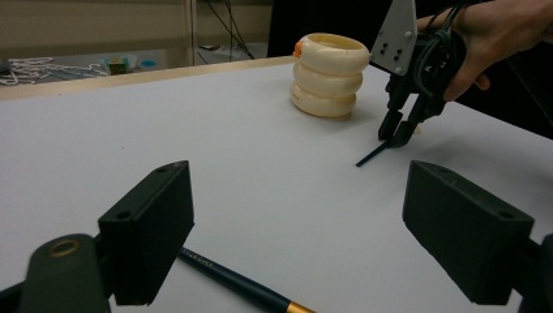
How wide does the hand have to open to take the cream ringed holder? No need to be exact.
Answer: about 99 millimetres
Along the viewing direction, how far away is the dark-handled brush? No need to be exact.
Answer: about 349 millimetres
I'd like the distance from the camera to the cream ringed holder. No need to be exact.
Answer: about 372 millimetres
